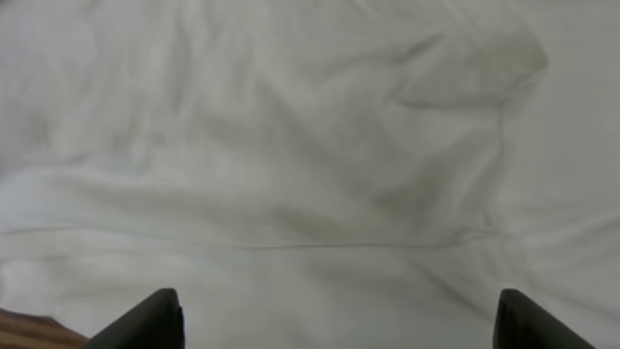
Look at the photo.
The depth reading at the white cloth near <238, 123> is 19.5 cm.
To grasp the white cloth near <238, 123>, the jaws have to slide left.
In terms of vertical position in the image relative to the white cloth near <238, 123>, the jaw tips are further down.
